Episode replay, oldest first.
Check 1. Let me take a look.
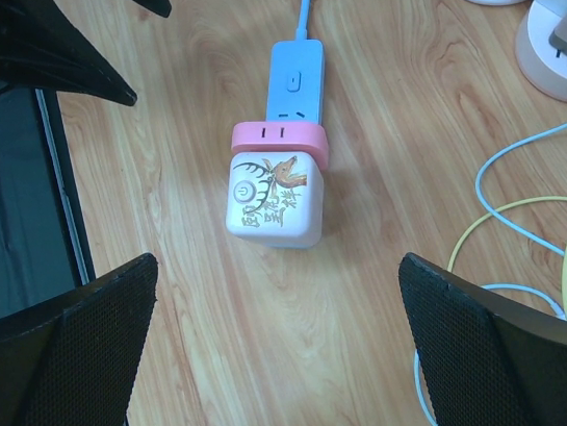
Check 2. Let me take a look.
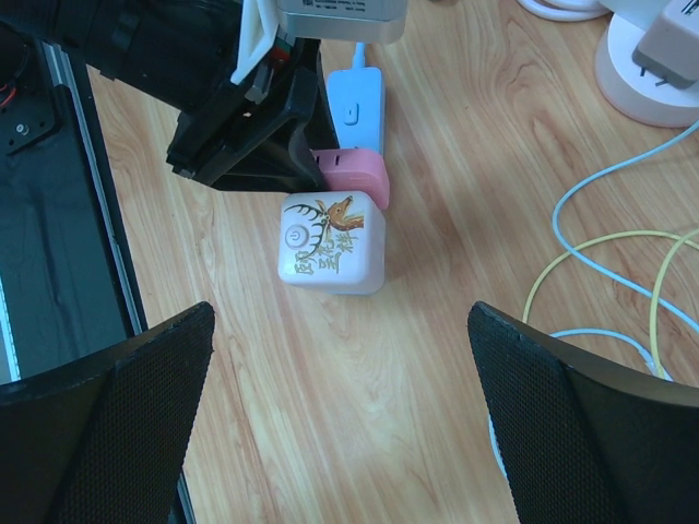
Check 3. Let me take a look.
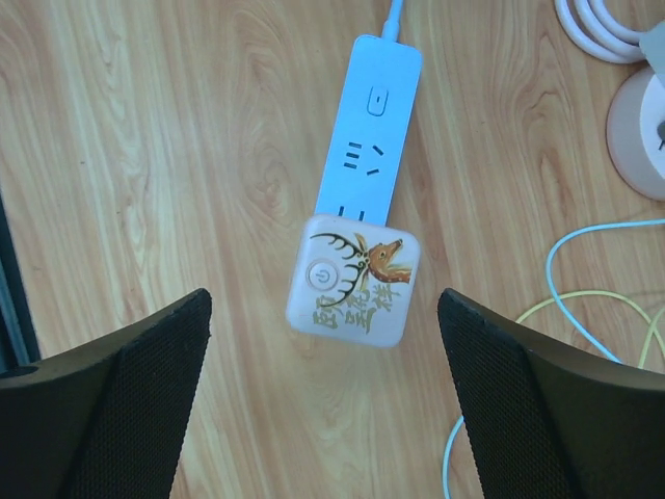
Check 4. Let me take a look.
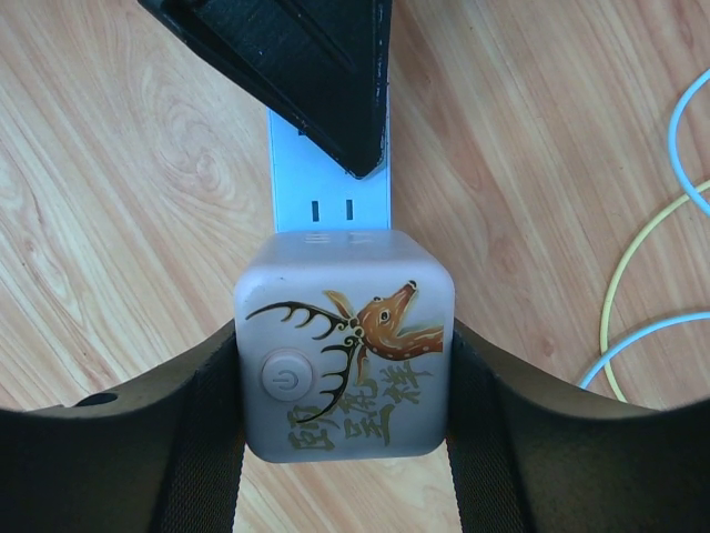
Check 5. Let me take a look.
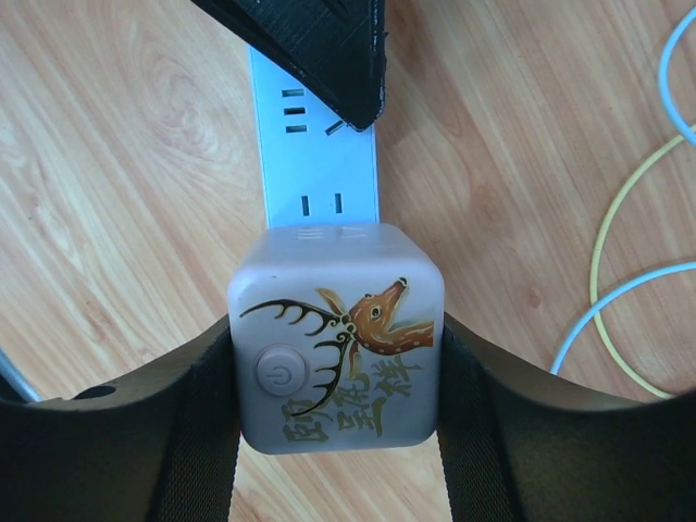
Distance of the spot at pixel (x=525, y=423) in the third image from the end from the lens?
The distance from the camera to the spot at pixel (x=525, y=423) in the third image from the end is 3 inches.

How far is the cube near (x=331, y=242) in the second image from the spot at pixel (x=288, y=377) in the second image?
The 3D distance between the cube near (x=331, y=242) in the second image and the spot at pixel (x=288, y=377) in the second image comes to 5 inches.

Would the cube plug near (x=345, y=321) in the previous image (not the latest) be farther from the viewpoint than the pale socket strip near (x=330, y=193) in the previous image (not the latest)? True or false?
False.

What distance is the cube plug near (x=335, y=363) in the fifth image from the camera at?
Seen from the camera, the cube plug near (x=335, y=363) in the fifth image lies at a depth of 4 inches.

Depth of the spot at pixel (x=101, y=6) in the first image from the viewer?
Measured from the camera, the spot at pixel (x=101, y=6) in the first image is 17 inches away.

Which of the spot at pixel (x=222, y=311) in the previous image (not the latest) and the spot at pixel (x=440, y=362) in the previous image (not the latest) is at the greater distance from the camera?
Depth comparison of the spot at pixel (x=222, y=311) in the previous image (not the latest) and the spot at pixel (x=440, y=362) in the previous image (not the latest): the farther is the spot at pixel (x=222, y=311) in the previous image (not the latest).

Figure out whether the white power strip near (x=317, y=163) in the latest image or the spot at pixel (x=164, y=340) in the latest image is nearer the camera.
In the depth comparison of the spot at pixel (x=164, y=340) in the latest image and the white power strip near (x=317, y=163) in the latest image, the closer one is the white power strip near (x=317, y=163) in the latest image.

